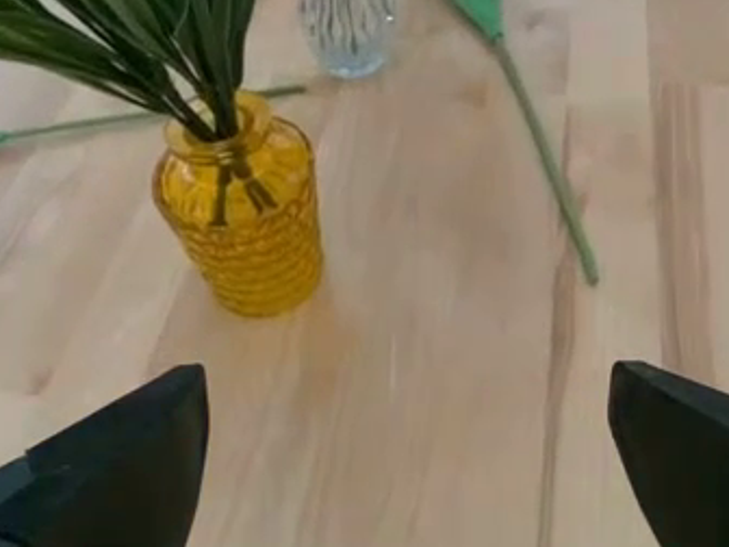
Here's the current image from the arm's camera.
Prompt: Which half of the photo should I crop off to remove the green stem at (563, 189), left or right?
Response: Right

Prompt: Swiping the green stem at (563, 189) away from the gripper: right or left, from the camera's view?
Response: Right

